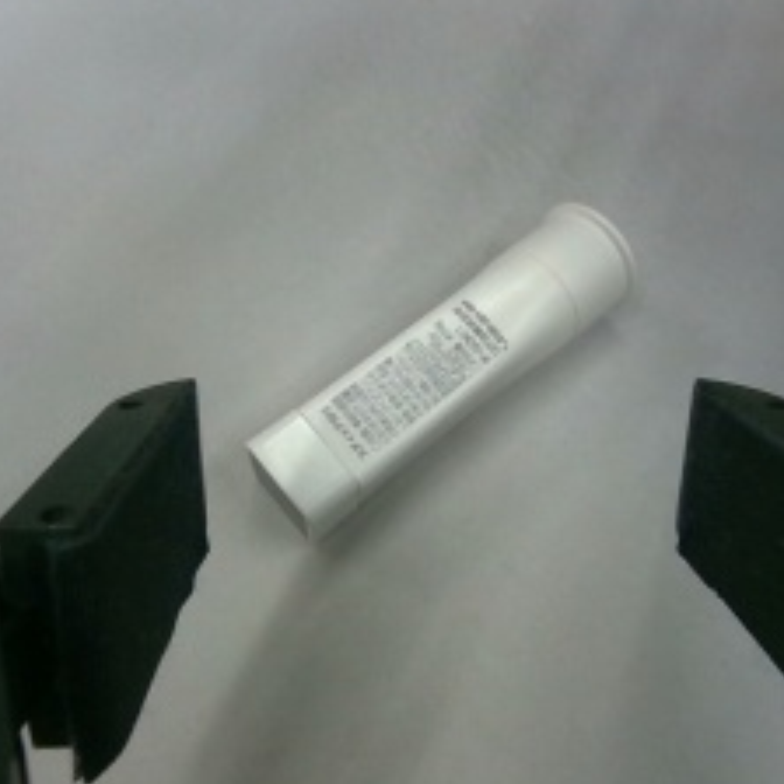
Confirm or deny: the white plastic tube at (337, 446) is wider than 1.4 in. No
